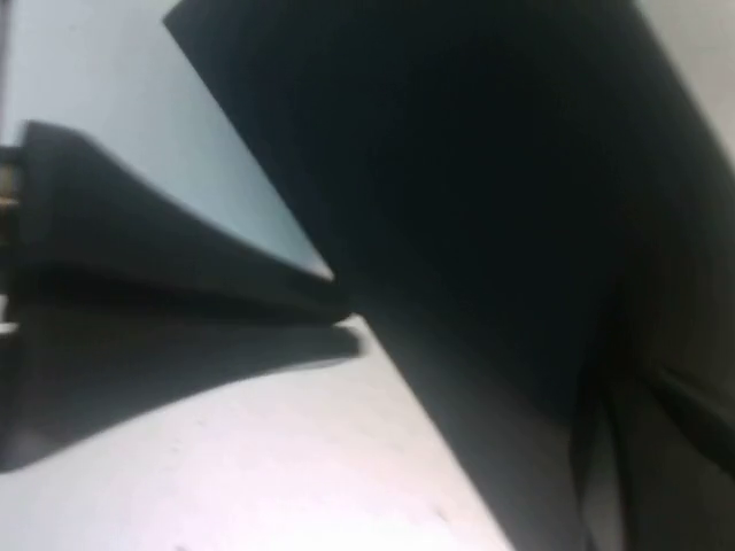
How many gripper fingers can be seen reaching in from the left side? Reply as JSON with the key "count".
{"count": 2}
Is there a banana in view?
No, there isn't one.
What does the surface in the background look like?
A plain, pale surface
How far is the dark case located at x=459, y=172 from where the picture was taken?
The camera is 0.166 metres from the dark case located at x=459, y=172.
